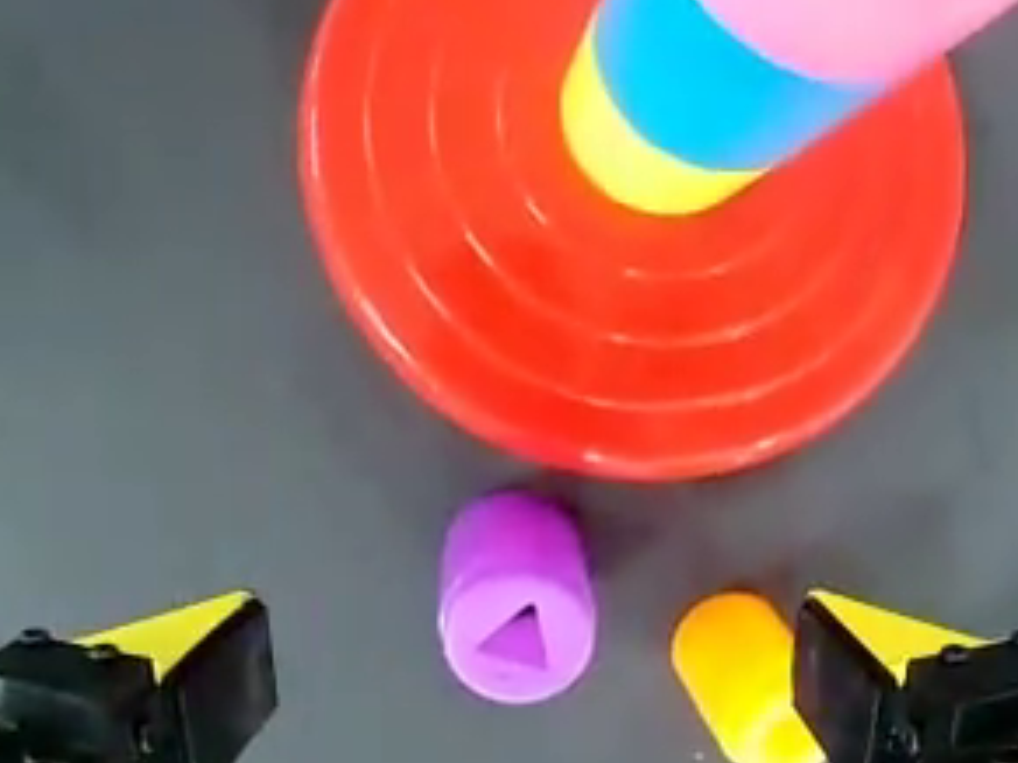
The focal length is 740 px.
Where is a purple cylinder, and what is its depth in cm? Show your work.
Location: (519, 586)
Edge pixels: (439, 600), (596, 600)
Span in pixels = 596 - 439 = 157 px
Real span ≈ 3.1 cm
Distance from the camera = focal length · real span / span in pixels = 740 · 3.1 / 157 = 14.6 cm
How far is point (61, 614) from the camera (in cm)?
18.1
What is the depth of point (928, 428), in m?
0.196
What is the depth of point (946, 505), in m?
0.198
